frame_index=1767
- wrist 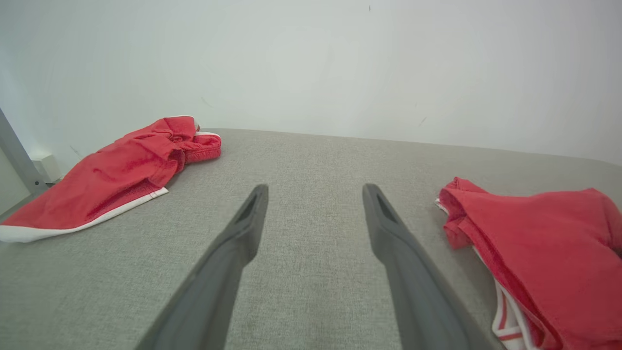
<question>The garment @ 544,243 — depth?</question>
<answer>21.0 cm</answer>
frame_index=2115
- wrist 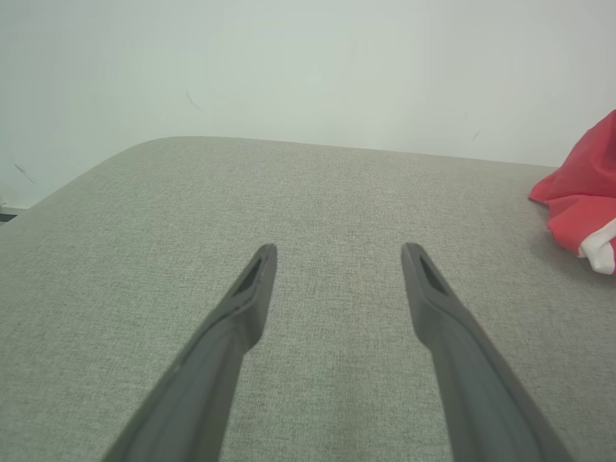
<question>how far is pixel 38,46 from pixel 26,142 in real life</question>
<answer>22.1 cm</answer>
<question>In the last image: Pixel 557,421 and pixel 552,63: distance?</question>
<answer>64.4 cm</answer>
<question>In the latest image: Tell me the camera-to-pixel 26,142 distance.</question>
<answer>73.7 cm</answer>
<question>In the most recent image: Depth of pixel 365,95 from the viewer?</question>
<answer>60.7 cm</answer>
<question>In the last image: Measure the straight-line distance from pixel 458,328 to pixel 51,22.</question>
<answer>84.9 cm</answer>
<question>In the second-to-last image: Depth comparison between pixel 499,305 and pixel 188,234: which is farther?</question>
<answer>pixel 188,234</answer>
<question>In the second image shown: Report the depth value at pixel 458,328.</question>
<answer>7.1 cm</answer>
